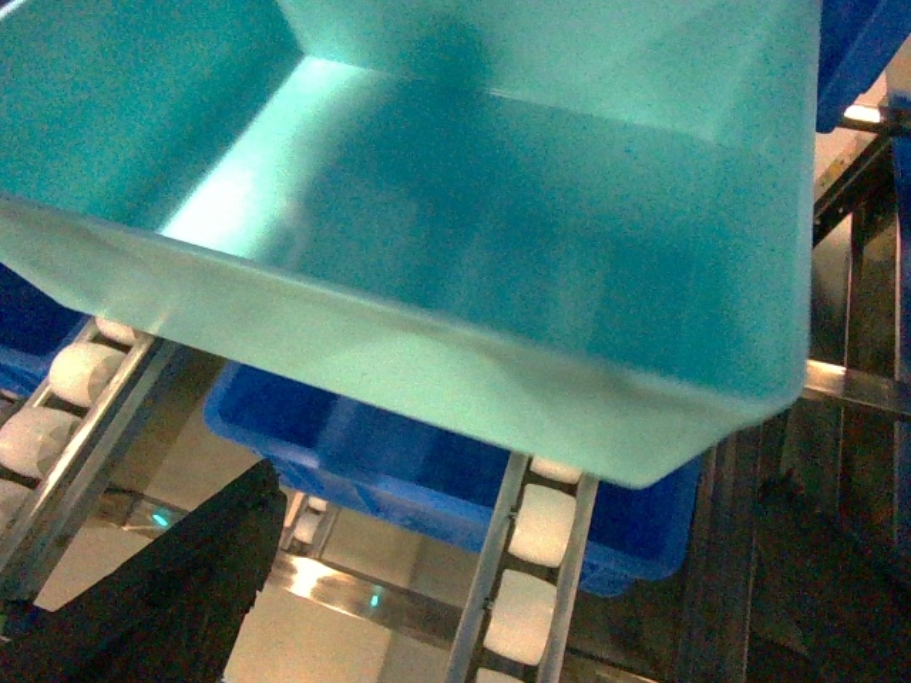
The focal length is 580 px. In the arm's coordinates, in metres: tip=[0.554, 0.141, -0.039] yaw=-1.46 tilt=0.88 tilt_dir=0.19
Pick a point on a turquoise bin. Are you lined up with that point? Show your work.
Turquoise bin: pixel (504, 224)
Where the gripper would land if lowered straight down: (527, 524)
Gap right in the image ≈ -0.010 m
Gap up in the image ≈ 0.157 m
Image right, in the arm's axes = (cos(yaw), sin(yaw)) = (cos(-1.46), sin(-1.46)) = (0.111, -0.994)
Image up, in the arm's axes = (-sin(yaw), cos(yaw)) = (0.994, 0.111)
Move = gap right × image right + gap up × image up = -0.010 × (0.111, -0.994) + 0.157 × (0.994, 0.111) = (0.155, 0.027) m
New position = tip + move = (0.554, 0.141) + (0.155, 0.027) = (0.709, 0.168) m
Length of the move = √(0.155² + 0.027²) = 0.157 m
Lined up (within 0.02 m)? 0.157 ≥ 0.02, so no
